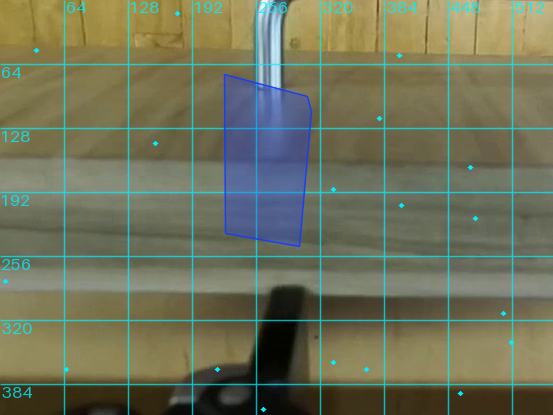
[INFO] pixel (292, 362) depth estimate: 5.1 inches
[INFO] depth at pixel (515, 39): 33.8 inches
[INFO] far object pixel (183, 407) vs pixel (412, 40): pixel (412, 40)
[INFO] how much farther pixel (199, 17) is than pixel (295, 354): 30.1 inches
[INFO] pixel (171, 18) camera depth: 35.5 inches
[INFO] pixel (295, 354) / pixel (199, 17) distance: 31.8 inches
